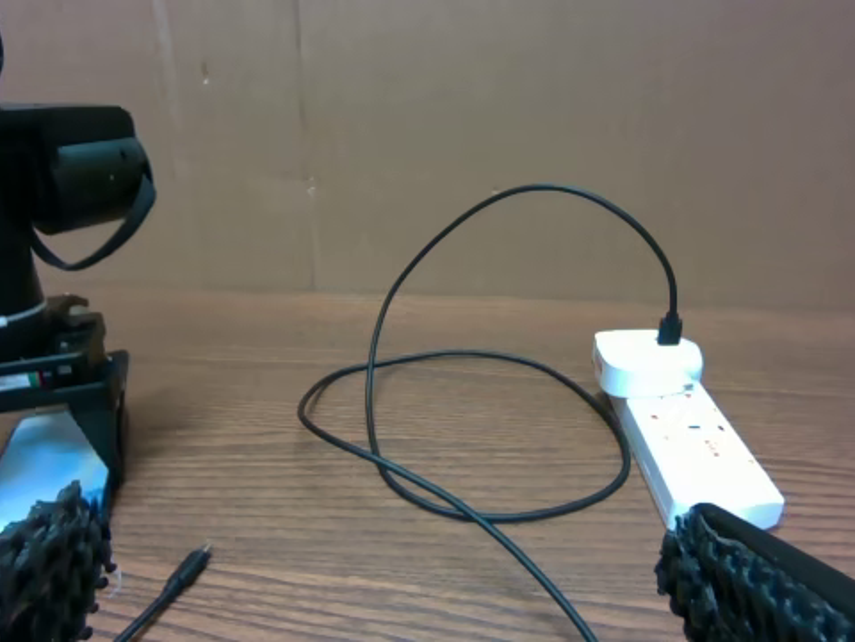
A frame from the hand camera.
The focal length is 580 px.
The gap between the jaw tips and the socket is about 32 centimeters.
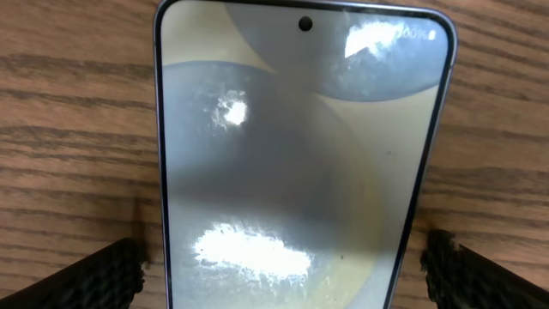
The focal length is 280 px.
The gap between the jaw tips and the phone is about 4 centimeters.
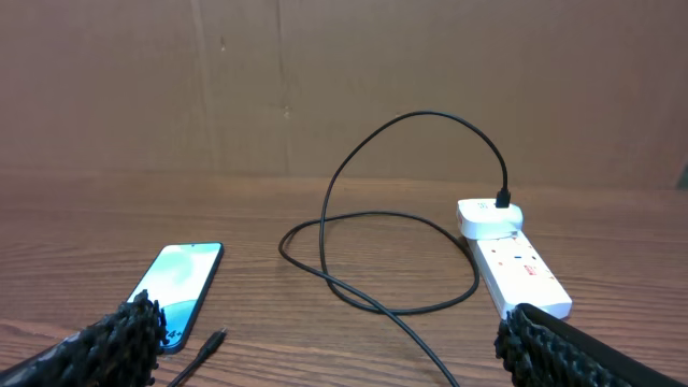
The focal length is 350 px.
The gap between the jaw tips and the socket is about 32 centimeters.
